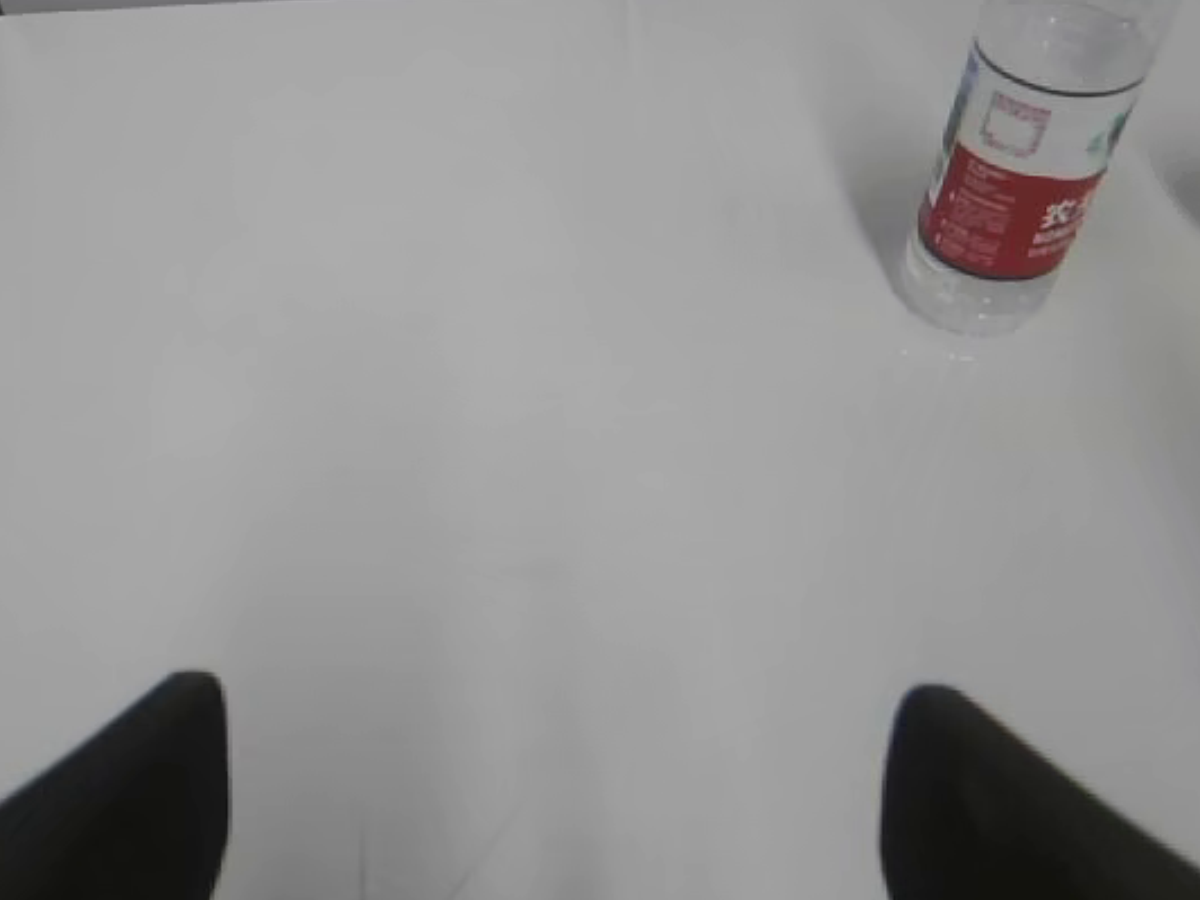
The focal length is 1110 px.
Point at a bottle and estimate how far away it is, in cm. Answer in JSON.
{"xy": [1025, 170], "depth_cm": 39.4}
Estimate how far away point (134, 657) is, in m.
0.37
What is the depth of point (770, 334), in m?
0.47
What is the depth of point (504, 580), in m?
0.39
